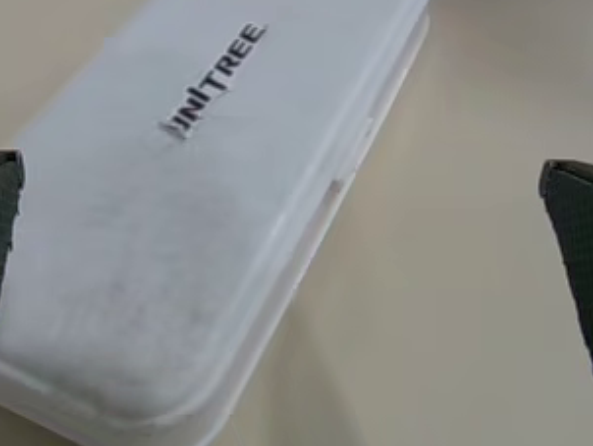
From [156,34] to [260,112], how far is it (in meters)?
0.042

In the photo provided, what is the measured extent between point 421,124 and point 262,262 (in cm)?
8.5

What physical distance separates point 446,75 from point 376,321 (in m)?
0.090

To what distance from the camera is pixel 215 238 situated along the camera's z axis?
15.7 centimetres

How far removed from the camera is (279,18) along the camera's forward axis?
0.675 ft

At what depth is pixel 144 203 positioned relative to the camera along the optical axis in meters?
0.161

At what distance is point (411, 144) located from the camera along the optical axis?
0.705 ft

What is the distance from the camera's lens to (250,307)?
150 mm

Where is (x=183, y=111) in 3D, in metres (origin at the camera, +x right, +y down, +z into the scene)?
(-0.027, -0.027, 0.181)

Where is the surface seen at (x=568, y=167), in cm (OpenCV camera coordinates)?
(3.5, -0.7, 10.3)

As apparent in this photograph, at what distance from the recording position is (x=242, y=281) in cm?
15.1

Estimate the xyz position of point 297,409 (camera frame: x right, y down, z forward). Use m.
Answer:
(0.000, 0.038, 0.166)

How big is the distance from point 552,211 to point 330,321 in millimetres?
80

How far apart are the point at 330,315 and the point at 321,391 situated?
0.019 m

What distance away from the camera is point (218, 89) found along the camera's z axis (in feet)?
0.610

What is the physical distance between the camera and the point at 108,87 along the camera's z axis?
18.6 cm

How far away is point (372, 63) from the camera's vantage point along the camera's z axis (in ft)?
0.641
